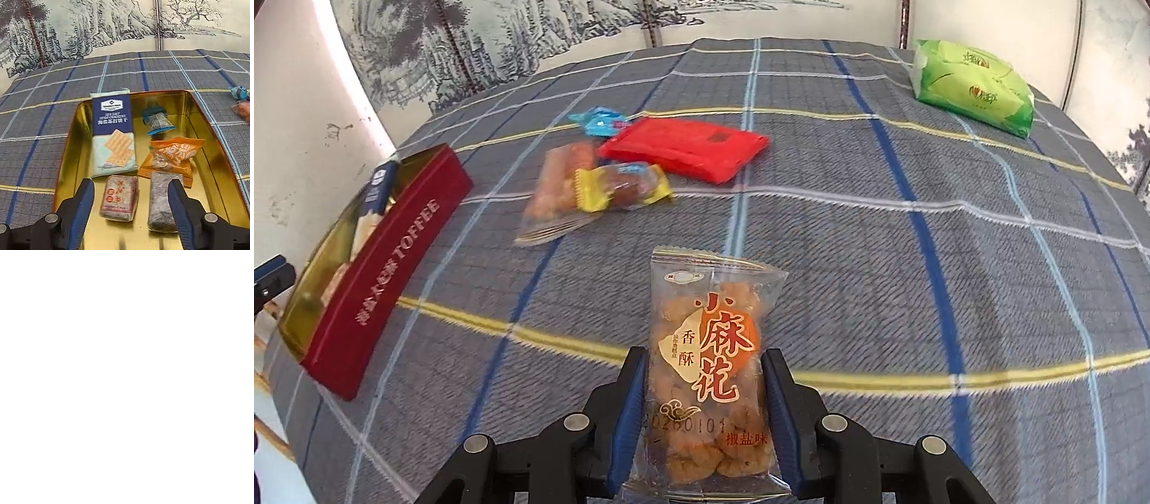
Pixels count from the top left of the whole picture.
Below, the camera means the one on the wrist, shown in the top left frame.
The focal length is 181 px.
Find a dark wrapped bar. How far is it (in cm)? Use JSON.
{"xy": [160, 202], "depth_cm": 16.8}
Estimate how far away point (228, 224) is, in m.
0.068
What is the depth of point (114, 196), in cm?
18.0
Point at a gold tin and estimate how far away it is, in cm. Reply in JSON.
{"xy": [217, 173], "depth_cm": 19.2}
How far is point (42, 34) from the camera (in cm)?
57.9
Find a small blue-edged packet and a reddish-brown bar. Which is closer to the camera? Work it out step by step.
Small blue-edged packet: at (157, 122), depth ≈ 26.0 cm
Reddish-brown bar: at (120, 197), depth ≈ 18.0 cm
Depths: 18.0 < 26.0
Closer: reddish-brown bar
